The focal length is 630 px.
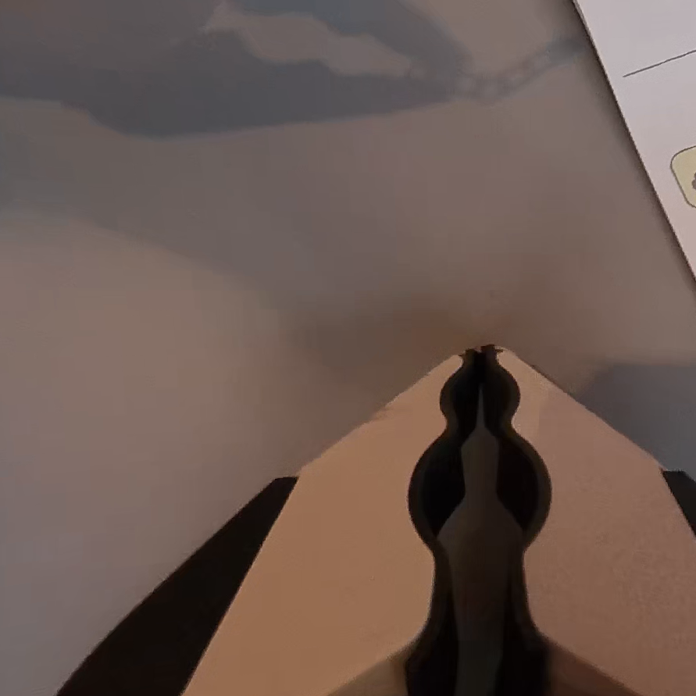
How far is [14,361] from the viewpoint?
217mm

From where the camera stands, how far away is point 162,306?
204 millimetres

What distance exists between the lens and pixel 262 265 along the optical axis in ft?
0.64

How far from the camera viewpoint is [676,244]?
0.15 meters

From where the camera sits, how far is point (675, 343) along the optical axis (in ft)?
0.46
